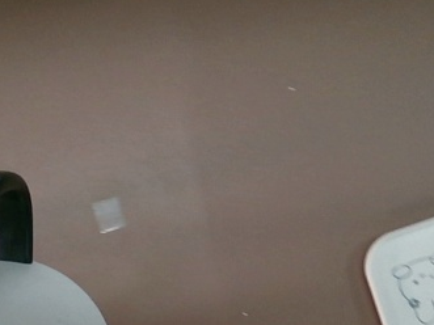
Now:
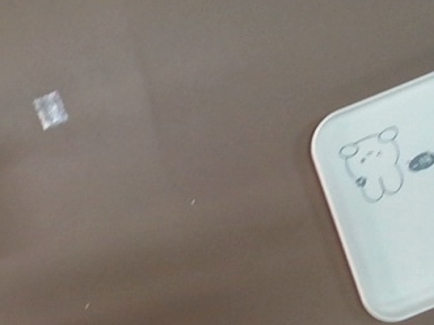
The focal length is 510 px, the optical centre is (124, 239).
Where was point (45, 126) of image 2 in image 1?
[102, 230]
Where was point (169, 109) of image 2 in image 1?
[226, 221]
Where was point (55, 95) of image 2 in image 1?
[114, 200]
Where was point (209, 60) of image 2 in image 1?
[266, 177]
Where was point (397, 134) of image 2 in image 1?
out of view
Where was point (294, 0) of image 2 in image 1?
[349, 126]
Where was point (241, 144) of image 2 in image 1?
[296, 259]
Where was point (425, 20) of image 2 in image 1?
out of view
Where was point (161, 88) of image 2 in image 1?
[219, 200]
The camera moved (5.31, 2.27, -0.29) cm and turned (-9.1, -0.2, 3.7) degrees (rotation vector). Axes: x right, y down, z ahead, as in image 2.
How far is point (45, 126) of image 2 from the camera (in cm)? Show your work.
In image 1: (102, 230)
Lens distortion: small
With the camera's turn undone = (102, 230) rotated by (9.1, 0.2, -3.7) degrees = (100, 150)
Parallax in x = 100 - 45 = 55 px
Pixels from centre = 100 - 124 = -24 px
Depth = (focal length * move right - pixels from centre * move ahead) / parallax = (510 * 5.31 - (-24) * (-0.29)) / 55 = (2708.1 - 6.96) / 55 = 2701.14 / 55 = 49.1 cm
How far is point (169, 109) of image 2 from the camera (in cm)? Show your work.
In image 1: (226, 221)
Lens distortion: small
With the camera's turn undone = (226, 221) rotated by (9.1, 0.2, -3.7) degrees = (226, 132)
Parallax in x = 226 - 169 = 57 px
Pixels from centre = 226 - 124 = 102 px
Depth = (focal length * move right - pixels from centre * move ahead) / parallax = (510 * 5.31 - 102 * (-0.29)) / 57 = (2708.1 - (-29.58)) / 57 = 2737.68 / 57 = 48.0 cm
